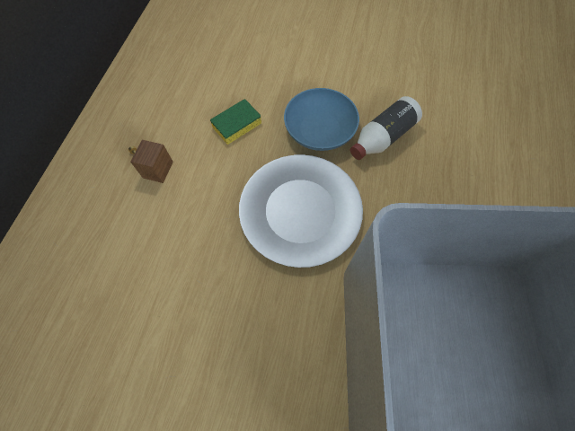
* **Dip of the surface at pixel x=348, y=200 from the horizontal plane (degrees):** 16
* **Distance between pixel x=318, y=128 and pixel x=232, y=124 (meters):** 0.179
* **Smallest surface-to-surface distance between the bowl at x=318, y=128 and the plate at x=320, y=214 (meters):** 0.012
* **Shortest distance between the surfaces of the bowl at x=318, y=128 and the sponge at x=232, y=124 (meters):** 0.050
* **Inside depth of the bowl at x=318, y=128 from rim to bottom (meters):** 0.036
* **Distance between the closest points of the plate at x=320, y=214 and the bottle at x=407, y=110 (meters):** 0.038
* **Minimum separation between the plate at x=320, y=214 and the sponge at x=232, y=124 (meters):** 0.095
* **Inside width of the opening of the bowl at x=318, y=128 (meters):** 0.145
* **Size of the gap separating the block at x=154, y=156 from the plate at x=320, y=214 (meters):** 0.161
